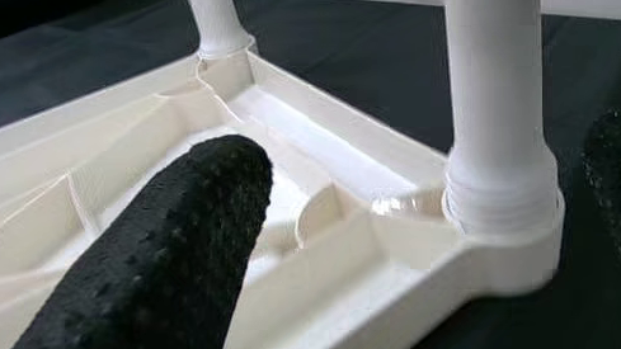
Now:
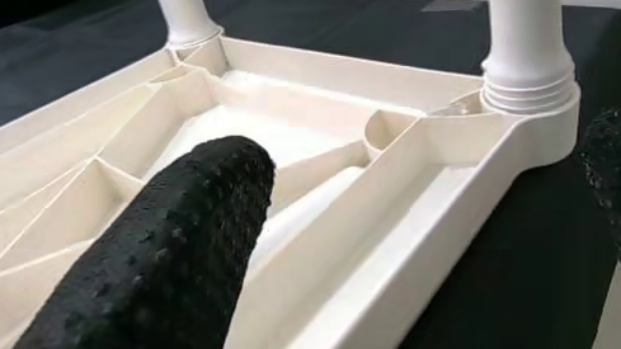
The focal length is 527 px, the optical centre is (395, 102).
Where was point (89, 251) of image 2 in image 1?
on the gripper
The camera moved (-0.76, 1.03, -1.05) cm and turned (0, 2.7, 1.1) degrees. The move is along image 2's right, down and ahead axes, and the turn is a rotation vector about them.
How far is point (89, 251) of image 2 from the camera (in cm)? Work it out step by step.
Same point in image 1: it moves with the camera, so can't triangulate
Estimated depth ~ 6.5 cm
